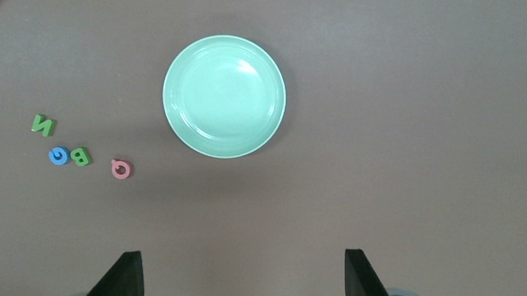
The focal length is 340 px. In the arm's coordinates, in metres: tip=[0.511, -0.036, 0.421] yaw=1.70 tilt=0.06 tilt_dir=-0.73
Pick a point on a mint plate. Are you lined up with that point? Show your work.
Mint plate: pixel (224, 97)
Going straight down, the gripper lands at: (269, 128)
Offset right in the picture ≈ -0.074 m
Offset up in the picture ≈ 0.051 m
Picture right, in the arm's axes = (cos(yaw), sin(yaw)) = (cos(1.70), sin(1.70)) = (-0.129, 0.992)
Picture up, in the arm's axes = (-sin(yaw), cos(yaw)) = (-0.992, -0.129)
Move = offset right × picture right + offset up × picture up = -0.074 × (-0.129, 0.992) + 0.051 × (-0.992, -0.129) = (-0.041, -0.080) m
New position = tip + move = (0.511, -0.036) + (-0.041, -0.080) = (0.470, -0.116) m
Distance to move = √((-0.041)² + (-0.080)²) = 0.090 m
Lined up (within 0.02 m)? 0.090 ≥ 0.02, so no
